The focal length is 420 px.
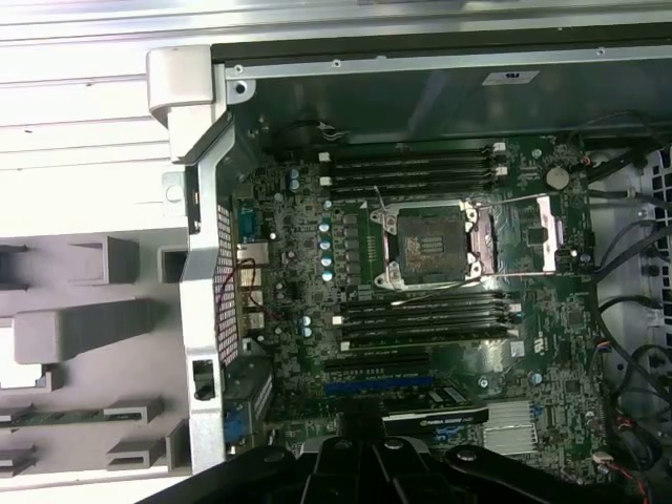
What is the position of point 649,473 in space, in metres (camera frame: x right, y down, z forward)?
(0.259, 0.178, 0.340)

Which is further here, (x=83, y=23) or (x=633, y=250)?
(x=83, y=23)

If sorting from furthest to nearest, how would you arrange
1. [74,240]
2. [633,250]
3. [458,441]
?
1. [458,441]
2. [74,240]
3. [633,250]

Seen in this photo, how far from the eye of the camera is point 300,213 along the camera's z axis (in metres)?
0.358

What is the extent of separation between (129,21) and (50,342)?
31.0 cm

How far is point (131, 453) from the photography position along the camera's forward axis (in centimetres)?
33.8

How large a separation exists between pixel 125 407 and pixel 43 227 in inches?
7.06

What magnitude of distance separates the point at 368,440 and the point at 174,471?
0.885ft

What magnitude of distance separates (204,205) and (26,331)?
0.396 ft

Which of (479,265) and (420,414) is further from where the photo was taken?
(479,265)

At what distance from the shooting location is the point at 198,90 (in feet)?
0.683

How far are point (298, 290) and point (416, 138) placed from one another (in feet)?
0.542

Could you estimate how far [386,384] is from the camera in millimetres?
348

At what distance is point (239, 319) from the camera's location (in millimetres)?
322

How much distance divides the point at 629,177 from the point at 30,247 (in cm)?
55.0

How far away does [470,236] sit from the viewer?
0.356 metres

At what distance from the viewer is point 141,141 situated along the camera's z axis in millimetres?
376

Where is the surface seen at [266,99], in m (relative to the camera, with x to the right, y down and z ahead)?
(-0.041, -0.093, 0.243)

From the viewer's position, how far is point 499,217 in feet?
1.187

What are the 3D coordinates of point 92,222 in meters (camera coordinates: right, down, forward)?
(-0.219, -0.032, 0.372)

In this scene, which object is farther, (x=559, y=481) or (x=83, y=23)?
(x=83, y=23)

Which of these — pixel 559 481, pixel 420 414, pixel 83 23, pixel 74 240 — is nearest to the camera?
pixel 559 481

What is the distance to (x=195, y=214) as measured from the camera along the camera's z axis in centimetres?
22.2
